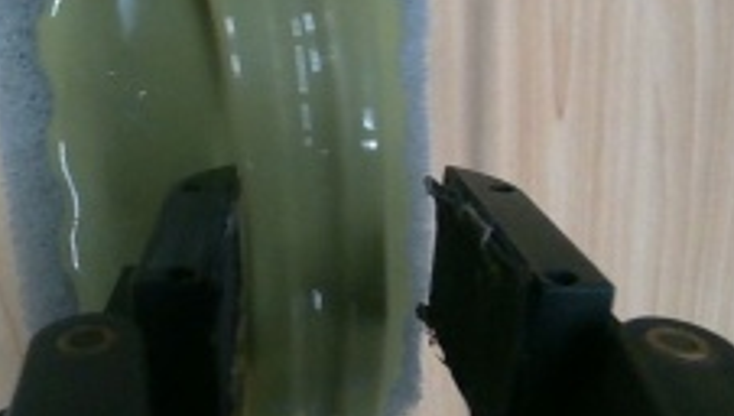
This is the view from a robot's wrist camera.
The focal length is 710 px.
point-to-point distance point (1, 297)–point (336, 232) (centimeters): 9.1
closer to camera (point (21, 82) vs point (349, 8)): point (349, 8)
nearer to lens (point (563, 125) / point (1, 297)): point (1, 297)
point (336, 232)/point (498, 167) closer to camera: point (336, 232)
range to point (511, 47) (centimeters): 21.2
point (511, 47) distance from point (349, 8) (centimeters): 13.2
